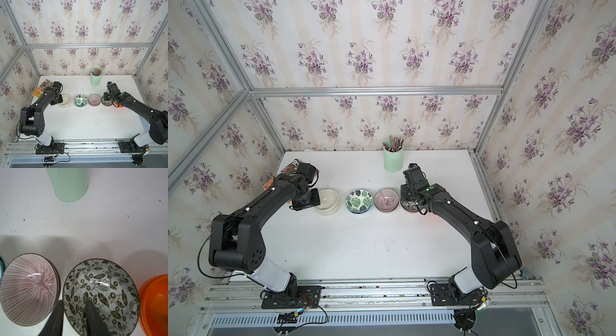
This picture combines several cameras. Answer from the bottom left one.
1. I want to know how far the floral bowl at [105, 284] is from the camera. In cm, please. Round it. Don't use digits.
twenty centimetres
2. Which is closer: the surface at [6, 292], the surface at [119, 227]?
the surface at [6, 292]
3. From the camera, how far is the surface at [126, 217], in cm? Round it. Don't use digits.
twenty-six centimetres
